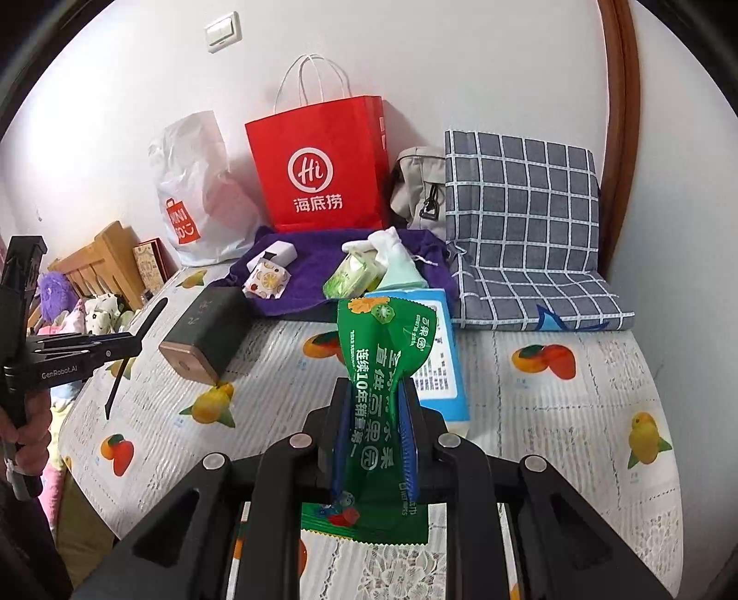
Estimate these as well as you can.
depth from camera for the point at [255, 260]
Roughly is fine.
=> About 0.46 meters.
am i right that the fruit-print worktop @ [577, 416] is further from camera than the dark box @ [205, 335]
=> No.
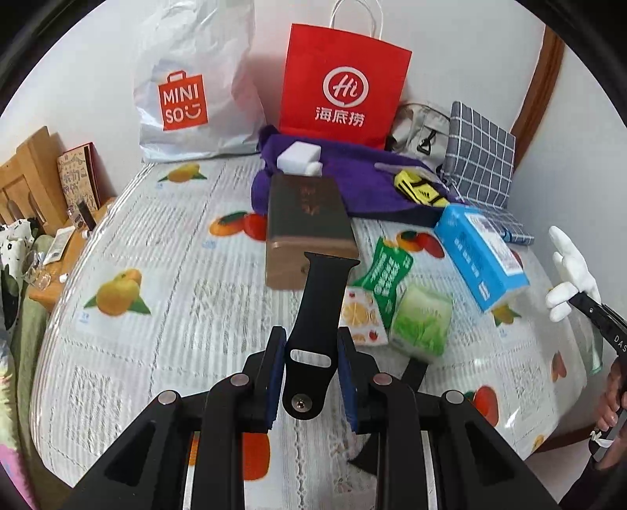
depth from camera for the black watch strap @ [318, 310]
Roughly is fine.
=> About 0.12 meters.
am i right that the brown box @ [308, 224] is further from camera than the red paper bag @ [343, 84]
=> No.
